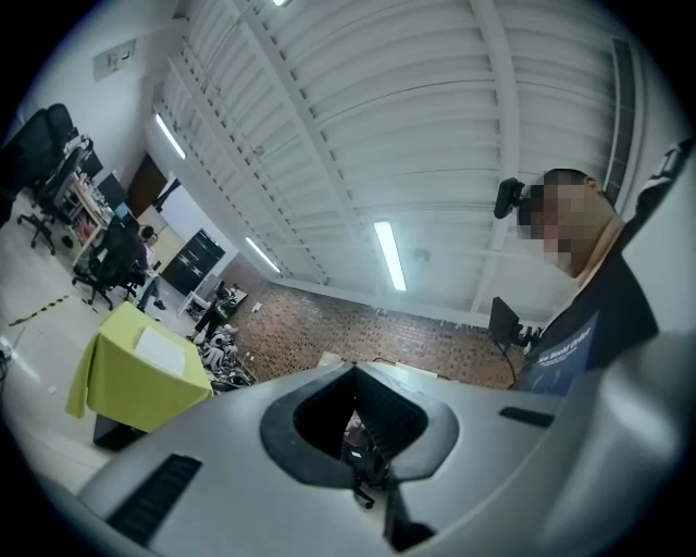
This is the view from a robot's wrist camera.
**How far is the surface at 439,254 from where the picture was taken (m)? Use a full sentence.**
The camera is separated from the surface at 439,254 by 2.01 m.

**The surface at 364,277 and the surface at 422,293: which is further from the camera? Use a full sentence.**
Of the surface at 364,277 and the surface at 422,293, the more distant from the viewpoint is the surface at 364,277.

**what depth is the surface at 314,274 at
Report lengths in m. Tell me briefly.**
The surface at 314,274 is at a depth of 3.81 m.

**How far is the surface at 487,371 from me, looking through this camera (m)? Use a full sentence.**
The surface at 487,371 appears at a camera distance of 1.70 m.

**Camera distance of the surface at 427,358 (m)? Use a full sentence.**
Seen from the camera, the surface at 427,358 lies at a depth of 2.15 m.

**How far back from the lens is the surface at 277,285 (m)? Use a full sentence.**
The z-distance from the camera to the surface at 277,285 is 4.73 m.

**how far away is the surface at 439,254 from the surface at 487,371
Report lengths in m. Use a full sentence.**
The straight-line distance between the surface at 487,371 and the surface at 439,254 is 1.77 m.

